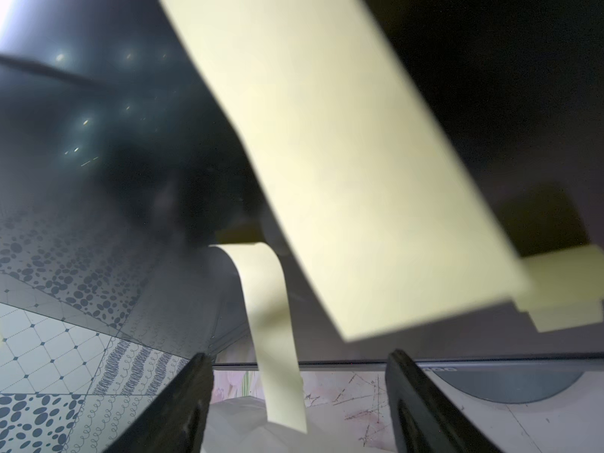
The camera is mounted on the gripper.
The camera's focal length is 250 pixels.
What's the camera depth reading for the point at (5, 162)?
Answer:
Close to 0.073 meters.
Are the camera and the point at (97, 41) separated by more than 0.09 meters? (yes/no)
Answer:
No
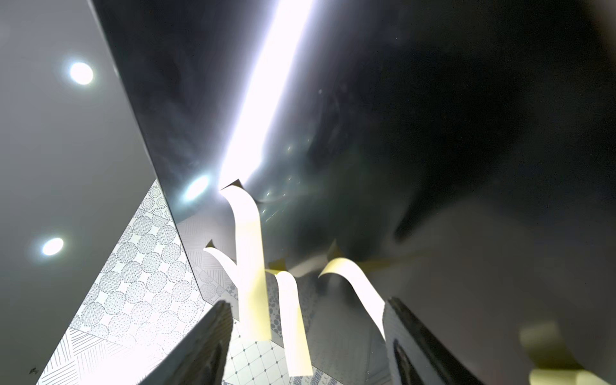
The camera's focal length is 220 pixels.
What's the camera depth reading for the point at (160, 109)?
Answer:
Close to 0.100 meters.
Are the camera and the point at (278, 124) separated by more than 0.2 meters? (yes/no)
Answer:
No
